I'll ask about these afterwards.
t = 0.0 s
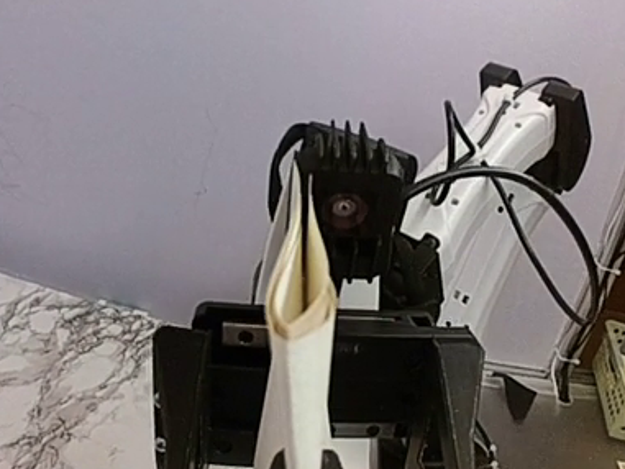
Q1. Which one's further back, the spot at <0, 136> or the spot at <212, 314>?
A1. I think the spot at <0, 136>.

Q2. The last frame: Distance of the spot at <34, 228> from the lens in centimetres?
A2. 79 centimeters.

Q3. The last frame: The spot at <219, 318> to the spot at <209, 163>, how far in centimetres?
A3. Around 53 centimeters, point to point.

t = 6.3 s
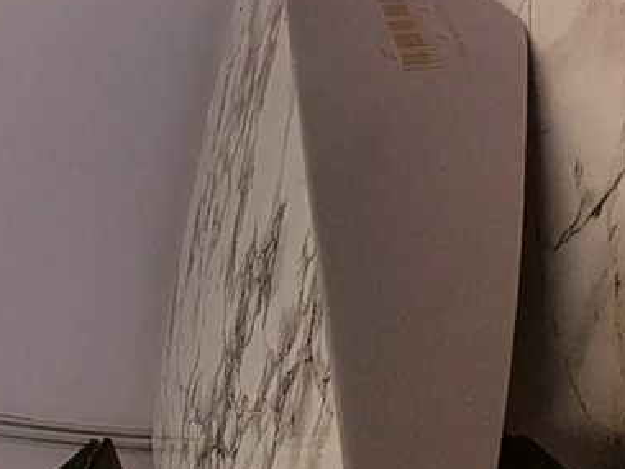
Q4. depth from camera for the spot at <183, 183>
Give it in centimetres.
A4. I'd say 65 centimeters.

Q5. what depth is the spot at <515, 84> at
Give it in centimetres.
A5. Roughly 12 centimeters from the viewpoint.

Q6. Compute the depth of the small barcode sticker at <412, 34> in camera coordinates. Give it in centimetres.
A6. The depth is 12 centimeters.

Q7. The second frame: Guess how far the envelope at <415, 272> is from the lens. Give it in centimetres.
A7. It's 9 centimeters away.

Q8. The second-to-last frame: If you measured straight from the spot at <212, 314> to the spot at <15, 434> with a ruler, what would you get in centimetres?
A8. I get 42 centimeters.

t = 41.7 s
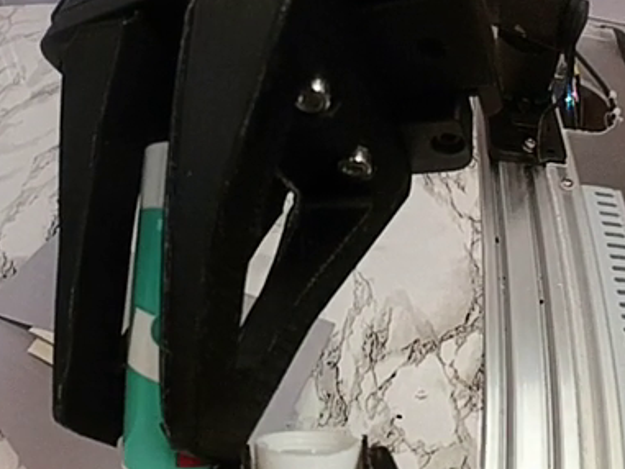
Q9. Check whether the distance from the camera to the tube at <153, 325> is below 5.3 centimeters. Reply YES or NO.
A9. NO

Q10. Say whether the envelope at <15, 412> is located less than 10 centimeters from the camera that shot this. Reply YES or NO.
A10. NO

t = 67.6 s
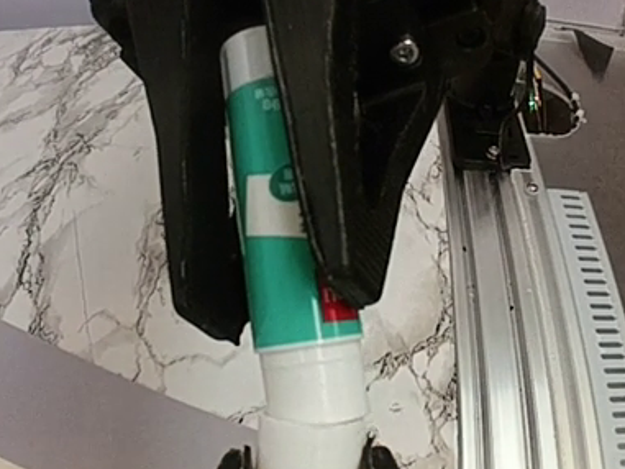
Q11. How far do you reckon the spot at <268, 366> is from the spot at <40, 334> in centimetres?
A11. It comes to 31 centimeters.

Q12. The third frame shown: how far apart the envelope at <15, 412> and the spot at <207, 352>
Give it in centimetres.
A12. My estimate is 29 centimeters.

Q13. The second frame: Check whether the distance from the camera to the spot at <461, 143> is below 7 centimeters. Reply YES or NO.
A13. NO

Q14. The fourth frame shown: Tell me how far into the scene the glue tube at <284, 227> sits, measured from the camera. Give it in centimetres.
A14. The depth is 9 centimeters.

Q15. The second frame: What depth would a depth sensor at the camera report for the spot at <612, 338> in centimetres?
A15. It's roughly 9 centimeters from the lens.

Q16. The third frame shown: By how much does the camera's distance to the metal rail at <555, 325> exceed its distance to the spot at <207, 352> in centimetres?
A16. The metal rail at <555, 325> sits 26 centimeters further back.

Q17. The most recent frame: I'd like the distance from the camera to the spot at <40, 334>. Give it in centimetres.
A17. Maybe 34 centimeters.

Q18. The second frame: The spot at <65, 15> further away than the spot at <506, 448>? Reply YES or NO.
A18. YES

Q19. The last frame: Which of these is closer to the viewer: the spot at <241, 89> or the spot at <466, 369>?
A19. That's the spot at <241, 89>.

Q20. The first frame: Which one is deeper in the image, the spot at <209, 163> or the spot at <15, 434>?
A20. Farther: the spot at <209, 163>

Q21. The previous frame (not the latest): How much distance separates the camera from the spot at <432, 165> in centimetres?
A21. Close to 13 centimeters.

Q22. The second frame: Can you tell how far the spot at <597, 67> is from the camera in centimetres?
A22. It's roughly 10 centimeters from the lens.

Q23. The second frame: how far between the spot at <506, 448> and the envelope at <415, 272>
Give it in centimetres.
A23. About 4 centimeters.

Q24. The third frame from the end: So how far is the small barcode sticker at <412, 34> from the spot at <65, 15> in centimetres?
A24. ~53 centimeters

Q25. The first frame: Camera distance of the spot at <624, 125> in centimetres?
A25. 65 centimeters.

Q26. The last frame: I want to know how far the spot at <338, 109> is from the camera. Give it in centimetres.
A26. Its depth is about 9 centimeters.

